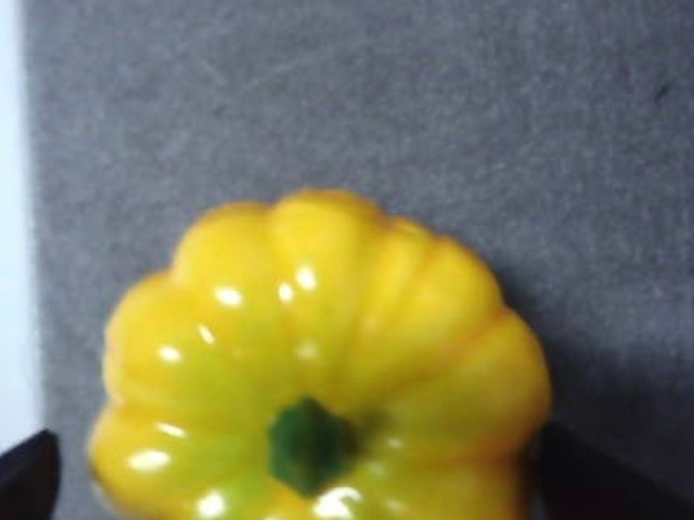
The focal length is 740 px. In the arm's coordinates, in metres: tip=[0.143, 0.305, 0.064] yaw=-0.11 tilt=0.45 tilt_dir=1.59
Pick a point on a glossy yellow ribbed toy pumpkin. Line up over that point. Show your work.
Glossy yellow ribbed toy pumpkin: pixel (318, 424)
Spot straight below the gripper: (303, 452)
Gap right in the image ≈ 0.003 m
Gap up in the image ≈ 0.006 m
Image right, in the arm's axes = (cos(yaw), sin(yaw)) = (cos(-0.11), sin(-0.11)) = (0.994, -0.110)
Image up, in the arm's axes = (-sin(yaw), cos(yaw)) = (0.110, 0.994)
Move = gap right × image right + gap up × image up = 0.003 × (0.994, -0.110) + 0.006 × (0.110, 0.994) = (0.004, 0.006) m
Goal = tip + move = (0.143, 0.305) + (0.004, 0.006) = (0.147, 0.311) m
Length of the move = √(0.004² + 0.006²) = 0.007 m
Lined up before moving (within 0.02 m)? 0.007 < 0.02, so yes
